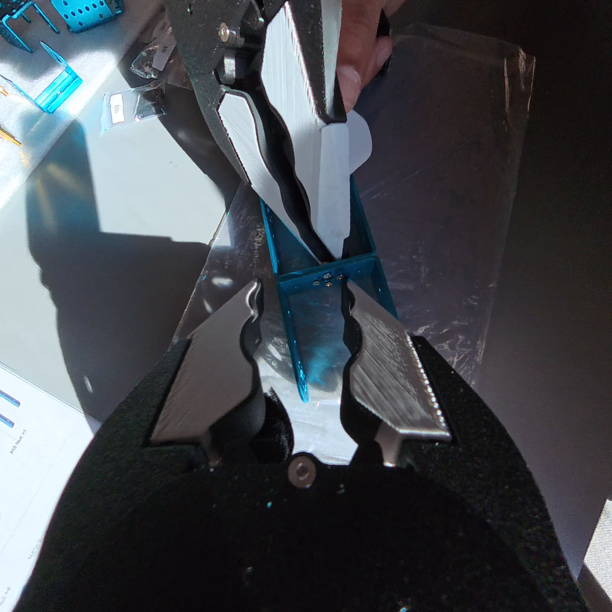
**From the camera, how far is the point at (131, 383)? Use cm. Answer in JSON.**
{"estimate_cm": 16.0}

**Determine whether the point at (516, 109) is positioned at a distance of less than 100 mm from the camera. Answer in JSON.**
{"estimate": false}

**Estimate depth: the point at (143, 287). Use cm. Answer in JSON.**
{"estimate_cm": 17.6}

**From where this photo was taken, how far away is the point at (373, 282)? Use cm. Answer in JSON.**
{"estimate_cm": 15.4}

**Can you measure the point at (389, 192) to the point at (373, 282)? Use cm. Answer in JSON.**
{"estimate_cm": 6.5}

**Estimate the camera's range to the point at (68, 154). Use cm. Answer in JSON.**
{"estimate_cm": 21.5}

